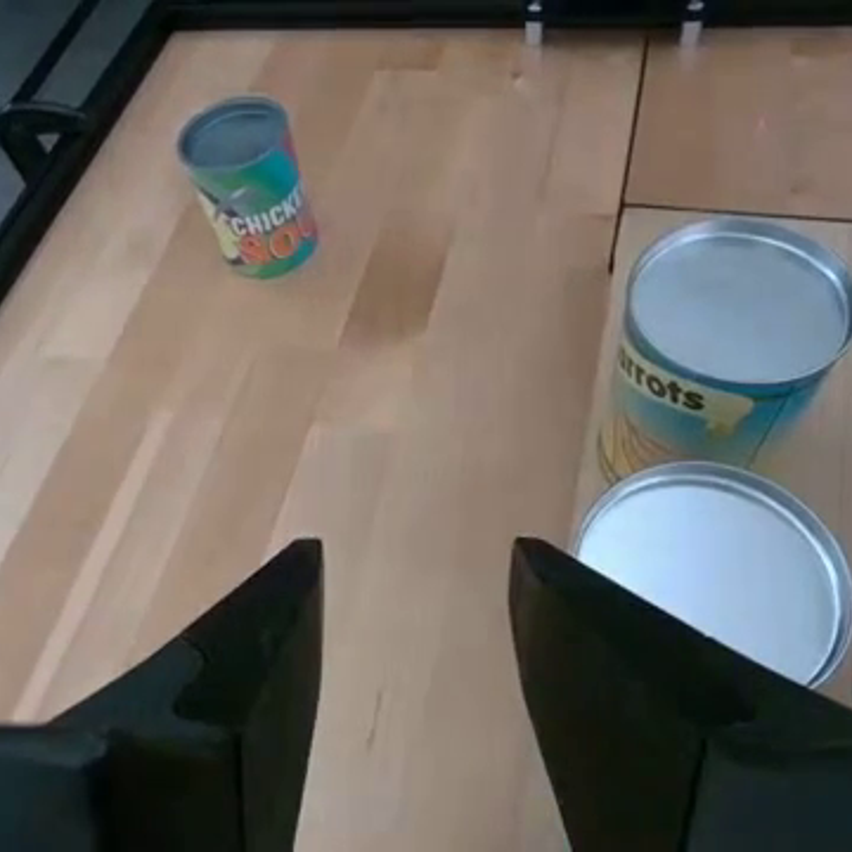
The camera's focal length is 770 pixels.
[request] If this photo were cut into a left photo and a right photo, which one, left or right, would the silver-topped can at (696, 533) mostly be missing from?
[a] left [b] right
[reply] a
[request] Viewing the camera frame through a mirror by mistake, on which side of the gripper would the silver-topped can at (696, 533) seem to be, right or left?
[a] left [b] right
[reply] a
[request] Would you disagree or agree with calling it a mistake to say the soup can at (744, 304) is left of the gripper from the camera's view?
[a] agree [b] disagree
[reply] a
[request] Would the soup can at (744, 304) sit on the left once the photo is rotated through 180 degrees?
[a] no [b] yes
[reply] b
